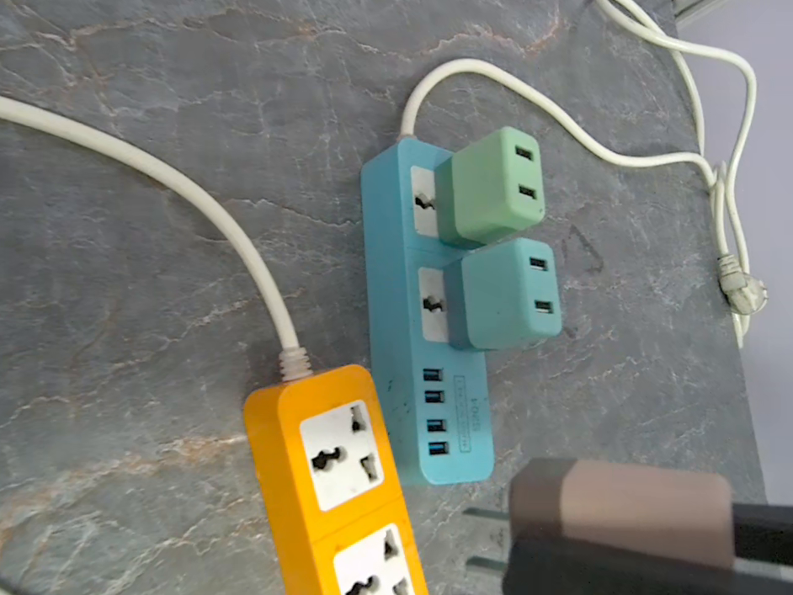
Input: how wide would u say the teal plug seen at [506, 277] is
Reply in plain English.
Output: Around 5.0 cm across.
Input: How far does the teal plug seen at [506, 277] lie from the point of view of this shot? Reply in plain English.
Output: Depth: 24.6 cm.
